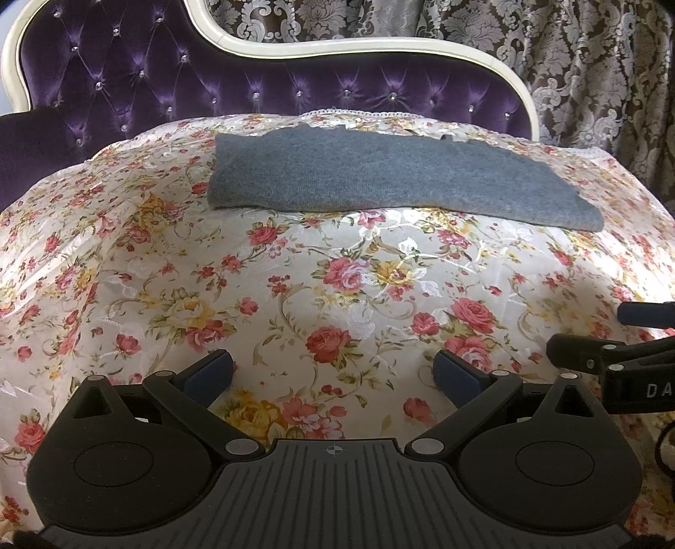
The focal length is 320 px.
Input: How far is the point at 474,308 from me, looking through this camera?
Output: Approximately 17.8 cm.
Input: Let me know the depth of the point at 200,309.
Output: Its depth is about 17.7 cm.
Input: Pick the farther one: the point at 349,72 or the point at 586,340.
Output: The point at 349,72 is farther.
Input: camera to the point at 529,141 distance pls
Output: 57.1 cm.
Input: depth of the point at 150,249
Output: Maybe 21.5 cm.
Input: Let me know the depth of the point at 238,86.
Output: Depth: 55.8 cm.
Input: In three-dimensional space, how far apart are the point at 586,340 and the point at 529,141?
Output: About 65.5 cm apart.
